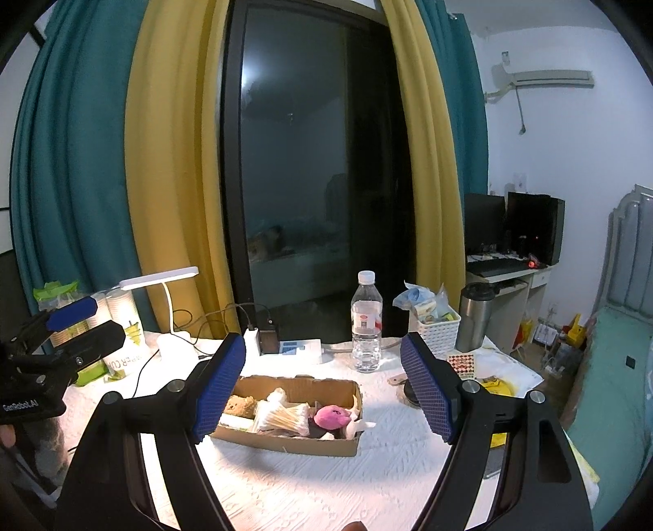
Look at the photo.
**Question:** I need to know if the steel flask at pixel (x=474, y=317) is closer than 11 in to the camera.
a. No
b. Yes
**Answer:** a

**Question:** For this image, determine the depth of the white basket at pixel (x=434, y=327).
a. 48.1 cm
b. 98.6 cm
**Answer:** a

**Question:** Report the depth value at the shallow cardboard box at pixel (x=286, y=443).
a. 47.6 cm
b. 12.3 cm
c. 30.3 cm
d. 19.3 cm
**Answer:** c

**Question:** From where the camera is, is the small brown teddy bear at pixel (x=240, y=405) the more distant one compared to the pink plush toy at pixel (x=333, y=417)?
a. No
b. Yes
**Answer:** b

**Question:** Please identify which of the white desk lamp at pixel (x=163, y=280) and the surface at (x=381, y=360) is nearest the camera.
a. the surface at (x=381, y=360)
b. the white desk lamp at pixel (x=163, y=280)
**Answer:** b

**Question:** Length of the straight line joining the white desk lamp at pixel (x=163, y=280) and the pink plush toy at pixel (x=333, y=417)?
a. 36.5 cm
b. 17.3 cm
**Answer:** a

